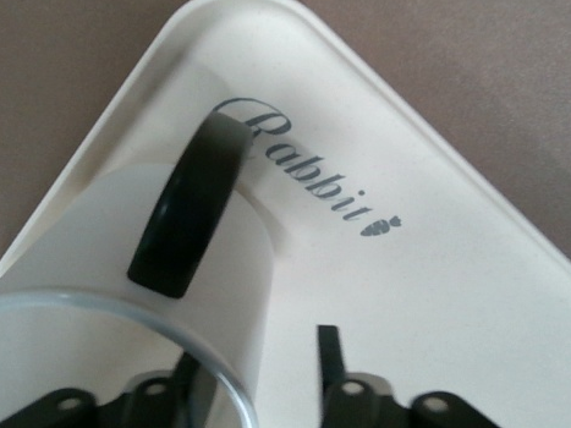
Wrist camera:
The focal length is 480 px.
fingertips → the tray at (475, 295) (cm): 10
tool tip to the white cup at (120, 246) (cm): 7
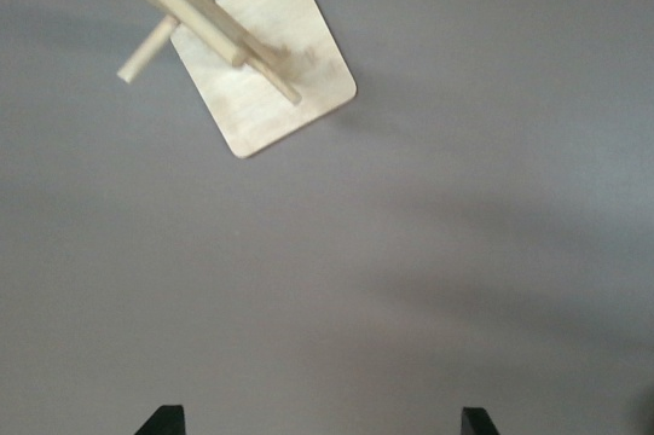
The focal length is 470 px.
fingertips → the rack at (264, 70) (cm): 31
